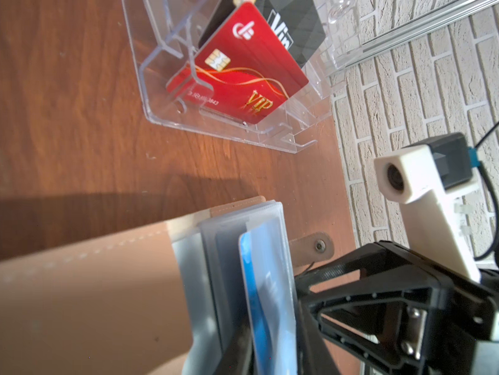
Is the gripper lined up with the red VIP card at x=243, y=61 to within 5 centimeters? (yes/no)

No.

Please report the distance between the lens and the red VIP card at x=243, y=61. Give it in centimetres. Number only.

10.7

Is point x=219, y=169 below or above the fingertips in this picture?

Above.

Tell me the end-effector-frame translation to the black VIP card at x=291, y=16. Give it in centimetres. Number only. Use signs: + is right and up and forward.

[0.8, 11.6, 7.6]

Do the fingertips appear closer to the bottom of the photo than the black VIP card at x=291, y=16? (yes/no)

Yes.

